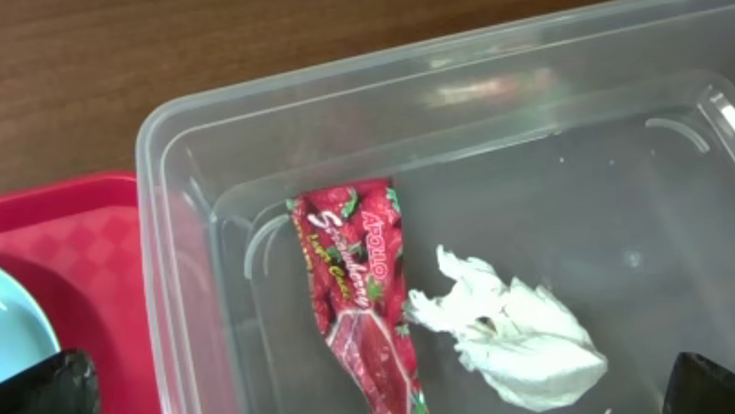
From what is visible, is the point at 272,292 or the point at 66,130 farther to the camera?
the point at 66,130

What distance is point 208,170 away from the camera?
0.261m

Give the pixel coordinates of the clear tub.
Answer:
[533,26]

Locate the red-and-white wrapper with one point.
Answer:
[371, 318]

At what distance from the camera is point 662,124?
342mm

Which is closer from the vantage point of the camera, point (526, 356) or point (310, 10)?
point (526, 356)

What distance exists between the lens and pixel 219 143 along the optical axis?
244 millimetres

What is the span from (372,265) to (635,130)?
176 mm

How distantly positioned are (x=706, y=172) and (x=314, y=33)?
0.246 meters

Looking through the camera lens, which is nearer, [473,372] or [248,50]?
[473,372]

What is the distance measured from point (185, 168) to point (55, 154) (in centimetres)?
13.4

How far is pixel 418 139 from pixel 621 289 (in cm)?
13.1

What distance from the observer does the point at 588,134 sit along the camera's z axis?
0.338 metres

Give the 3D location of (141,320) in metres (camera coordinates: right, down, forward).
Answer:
(-0.110, 0.054, 0.295)

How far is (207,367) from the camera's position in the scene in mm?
208

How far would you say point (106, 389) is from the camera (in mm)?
283

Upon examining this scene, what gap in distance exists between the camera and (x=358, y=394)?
28.5 cm

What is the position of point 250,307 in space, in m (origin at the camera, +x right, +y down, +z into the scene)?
(-0.057, 0.049, 0.298)

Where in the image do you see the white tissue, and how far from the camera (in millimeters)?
(515, 338), 267 millimeters

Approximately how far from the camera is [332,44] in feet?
1.186
